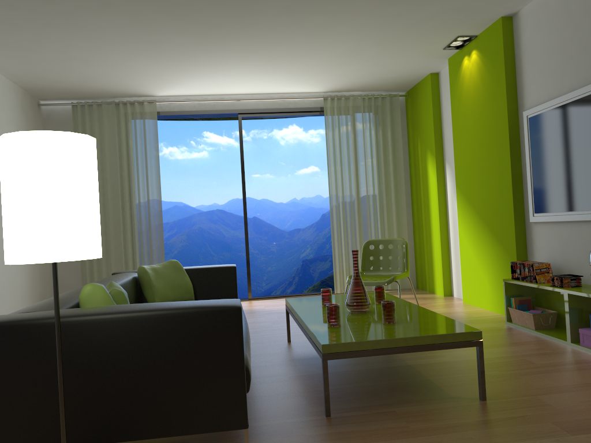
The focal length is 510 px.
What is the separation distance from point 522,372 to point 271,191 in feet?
33.6

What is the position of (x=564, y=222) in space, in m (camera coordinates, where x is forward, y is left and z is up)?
(3.91, -2.05, -0.01)

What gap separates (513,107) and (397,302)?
2.14 metres

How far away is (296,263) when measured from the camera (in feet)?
42.2

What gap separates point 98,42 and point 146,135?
1892 millimetres

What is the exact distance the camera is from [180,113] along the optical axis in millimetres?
6526

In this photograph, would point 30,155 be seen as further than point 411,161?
No

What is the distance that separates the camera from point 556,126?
12.8 ft

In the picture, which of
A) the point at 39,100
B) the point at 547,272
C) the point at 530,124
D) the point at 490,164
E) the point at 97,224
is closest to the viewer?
the point at 97,224

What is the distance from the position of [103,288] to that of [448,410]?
66.4 inches

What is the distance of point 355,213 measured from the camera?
6676 millimetres

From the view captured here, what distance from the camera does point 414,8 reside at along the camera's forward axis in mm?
4160

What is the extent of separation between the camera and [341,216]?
6.64 metres

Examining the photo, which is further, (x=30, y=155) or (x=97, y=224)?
(x=97, y=224)

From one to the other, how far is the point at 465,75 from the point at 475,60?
25cm

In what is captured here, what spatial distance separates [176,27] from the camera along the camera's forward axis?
4269 mm

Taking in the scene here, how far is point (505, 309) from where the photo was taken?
428cm

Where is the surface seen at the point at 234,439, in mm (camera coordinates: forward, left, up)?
(2234, 266, -953)

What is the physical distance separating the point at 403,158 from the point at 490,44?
2390mm

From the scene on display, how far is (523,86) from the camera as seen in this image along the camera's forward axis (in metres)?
4.35

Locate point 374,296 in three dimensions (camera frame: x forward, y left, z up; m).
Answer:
(3.92, -0.60, -0.58)

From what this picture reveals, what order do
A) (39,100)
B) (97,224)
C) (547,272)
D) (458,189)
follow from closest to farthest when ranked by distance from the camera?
(97,224) < (547,272) < (458,189) < (39,100)

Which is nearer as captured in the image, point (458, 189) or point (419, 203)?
point (458, 189)
